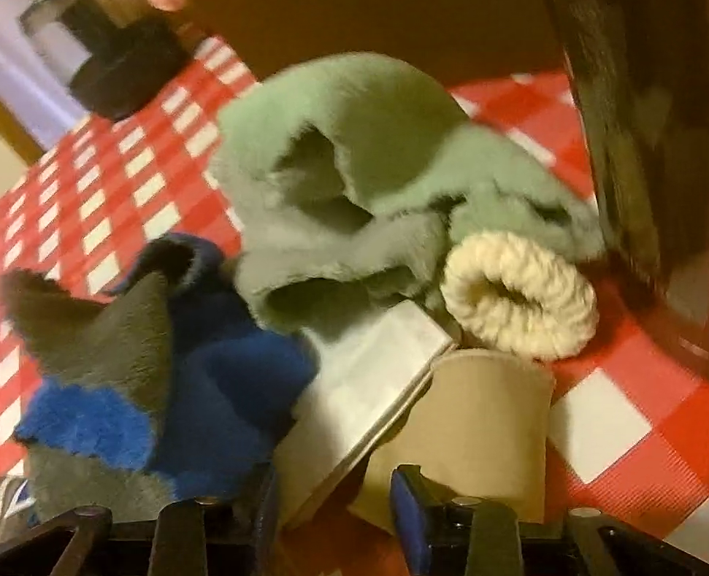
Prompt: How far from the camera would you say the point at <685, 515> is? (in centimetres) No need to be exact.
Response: About 12 cm

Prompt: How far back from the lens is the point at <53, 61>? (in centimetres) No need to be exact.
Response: About 46 cm

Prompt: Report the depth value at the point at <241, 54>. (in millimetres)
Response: About 289 mm

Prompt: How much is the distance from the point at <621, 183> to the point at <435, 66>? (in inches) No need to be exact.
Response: About 7 in

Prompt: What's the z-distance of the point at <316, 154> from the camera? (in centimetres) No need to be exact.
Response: About 19 cm

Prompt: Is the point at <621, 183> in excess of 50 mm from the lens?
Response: Yes

